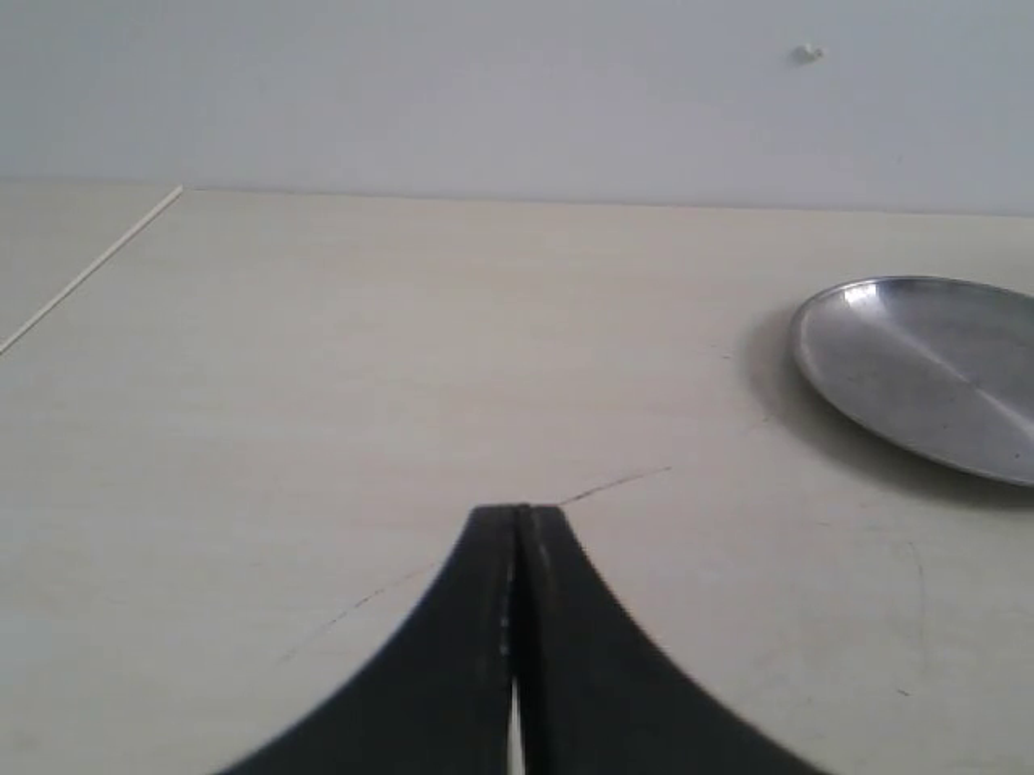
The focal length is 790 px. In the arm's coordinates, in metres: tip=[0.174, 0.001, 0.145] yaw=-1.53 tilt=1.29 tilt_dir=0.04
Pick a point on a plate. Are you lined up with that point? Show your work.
Plate: at (921, 362)
Going straight down, the gripper lands: below the picture
Gap right in the picture ≈ 0.235 m
Gap up in the picture ≈ 0.298 m
Picture right, in the arm's axes = (cos(yaw), sin(yaw)) = (cos(-1.53), sin(-1.53)) = (0.041, -0.999)
Picture up, in the arm's axes = (-sin(yaw), cos(yaw)) = (0.999, 0.041)
Move = gap right * picture right + gap up * picture up = 0.235 * (0.041, -0.999) + 0.298 * (0.999, 0.041) = (0.307, -0.223) m
Target = tip + move = (0.174, 0.001) + (0.307, -0.223) = (0.481, -0.222) m
Distance to move = sqrt(0.307^2 + (-0.223)^2) = 0.379 m
Lined up (within 0.02 m)? 0.379 >= 0.02, so no
